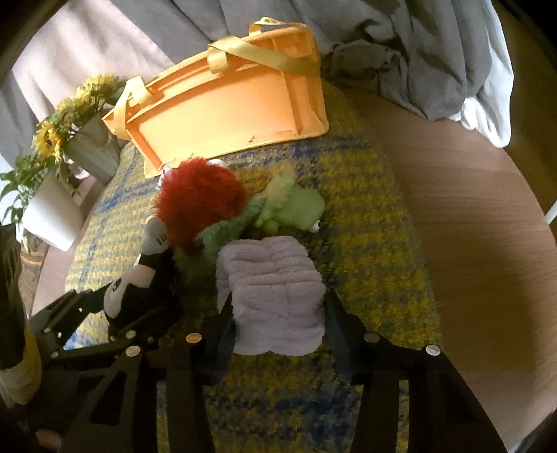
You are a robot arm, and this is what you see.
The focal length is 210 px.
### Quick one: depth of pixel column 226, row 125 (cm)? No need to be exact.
24 cm.

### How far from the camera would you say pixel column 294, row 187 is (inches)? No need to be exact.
Pixel column 294, row 187 sits about 6 in away.

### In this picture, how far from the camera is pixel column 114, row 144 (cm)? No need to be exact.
Looks like 37 cm.

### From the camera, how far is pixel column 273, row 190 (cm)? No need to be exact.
16 cm from the camera.

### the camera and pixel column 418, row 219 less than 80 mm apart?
no

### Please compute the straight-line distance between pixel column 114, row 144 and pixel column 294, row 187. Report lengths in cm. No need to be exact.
My estimate is 50 cm.

